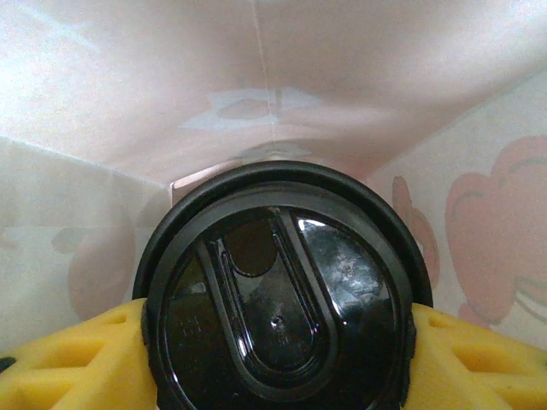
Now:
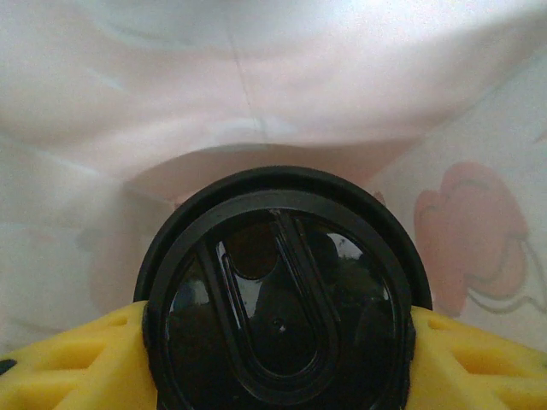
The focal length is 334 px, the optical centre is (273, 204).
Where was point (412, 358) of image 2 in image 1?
on the gripper
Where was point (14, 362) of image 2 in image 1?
on the gripper
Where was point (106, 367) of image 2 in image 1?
on the gripper
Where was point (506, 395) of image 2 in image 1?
on the gripper
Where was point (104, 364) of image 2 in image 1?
on the gripper
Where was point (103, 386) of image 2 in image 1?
on the gripper
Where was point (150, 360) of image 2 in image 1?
on the gripper
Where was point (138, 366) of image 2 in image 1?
on the gripper
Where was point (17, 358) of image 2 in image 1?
on the gripper
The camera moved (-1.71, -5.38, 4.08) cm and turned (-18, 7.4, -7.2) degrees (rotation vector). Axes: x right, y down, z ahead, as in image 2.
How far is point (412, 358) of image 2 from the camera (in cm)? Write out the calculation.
In image 1: it moves with the camera, so can't triangulate
Depth: about 8.1 cm
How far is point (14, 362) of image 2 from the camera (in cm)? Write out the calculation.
In image 1: it moves with the camera, so can't triangulate
Depth: about 6.3 cm
